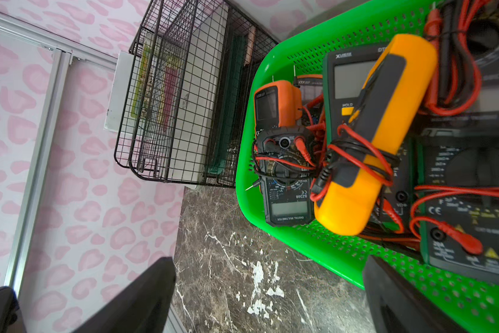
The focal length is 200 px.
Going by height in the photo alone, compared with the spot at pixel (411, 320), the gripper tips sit higher.
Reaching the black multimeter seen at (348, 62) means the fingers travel 3.6 in right, 2.9 in up and 7.4 in forward.
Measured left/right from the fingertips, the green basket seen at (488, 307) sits 6.0 in right.
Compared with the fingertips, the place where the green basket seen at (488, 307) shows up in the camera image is lower.
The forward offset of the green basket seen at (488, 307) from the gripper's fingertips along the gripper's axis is 0.8 in.
